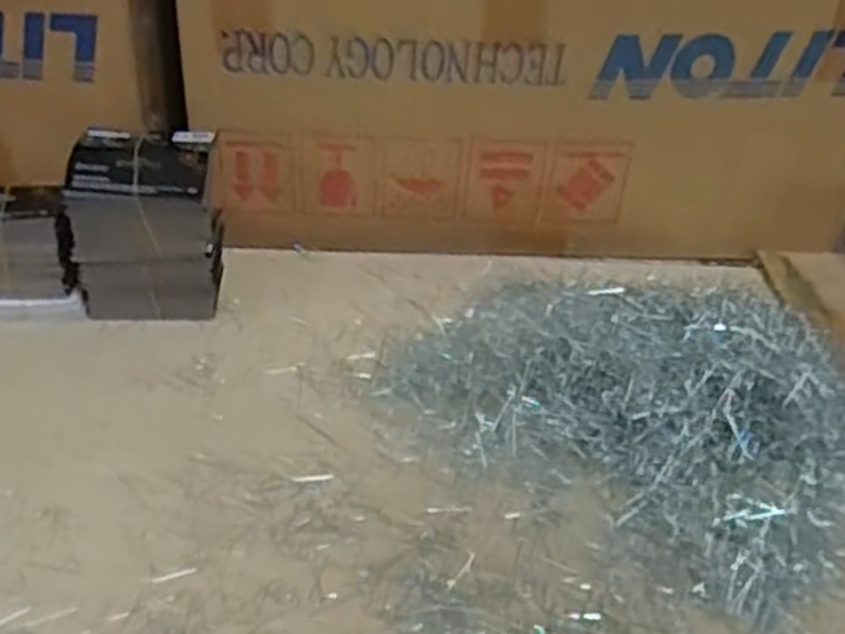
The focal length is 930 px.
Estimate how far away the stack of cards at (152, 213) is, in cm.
72.2
